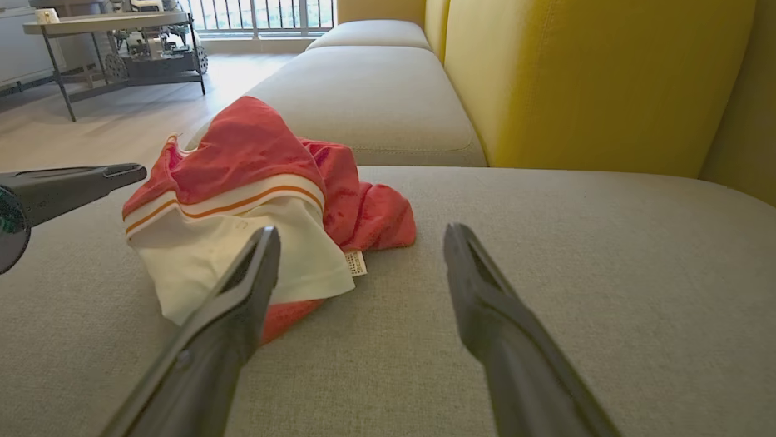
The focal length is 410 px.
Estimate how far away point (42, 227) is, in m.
0.39
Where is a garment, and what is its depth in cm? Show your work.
Position in the image: (259, 178)
Edge pixels: (154, 280), (352, 154)
Size in pixels = √((352 − 154)² + (280 − 154)²) = 235 px
Real size ≈ 16.7 cm
Depth = focal length × real size ÷ size in pixels = 410 × 16.7 ÷ 235 = 29.1 cm
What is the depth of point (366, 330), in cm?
27.2
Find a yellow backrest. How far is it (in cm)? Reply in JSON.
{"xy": [600, 20], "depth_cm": 55.5}
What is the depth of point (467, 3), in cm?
111.9
